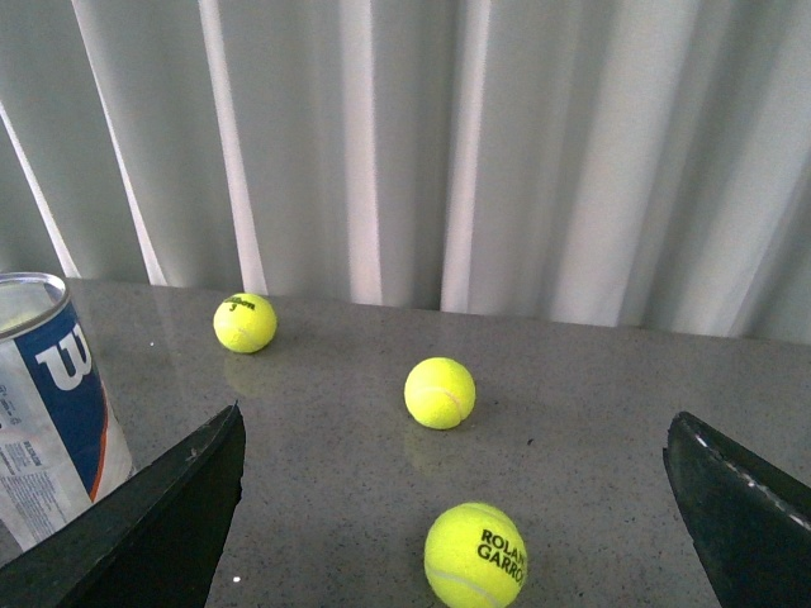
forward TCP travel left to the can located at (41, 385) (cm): 11.5
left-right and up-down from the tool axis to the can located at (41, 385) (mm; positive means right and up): -185, -83
